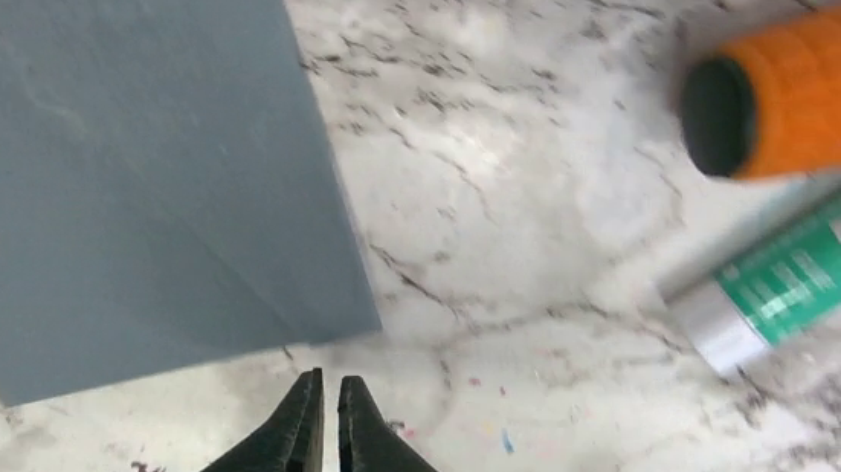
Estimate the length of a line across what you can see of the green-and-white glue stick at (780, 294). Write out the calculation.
Actual size ≈ 2.0 cm
Edge pixels: (752, 249), (802, 329)
Size in the image = sqrt((802 - 752)^2 + (329 - 249)^2) = 94 px
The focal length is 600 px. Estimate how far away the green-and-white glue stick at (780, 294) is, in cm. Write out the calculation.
Distance = focal length * actual size / size in the image = 600 * 2.0 / 94 = 12.8 cm
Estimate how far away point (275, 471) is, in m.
0.087
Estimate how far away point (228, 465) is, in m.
0.090
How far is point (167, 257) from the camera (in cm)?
13.9
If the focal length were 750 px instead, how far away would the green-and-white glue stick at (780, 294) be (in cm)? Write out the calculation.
Distance = focal length * actual size / size in the image = 750 * 2.0 / 94 = 16.0 cm
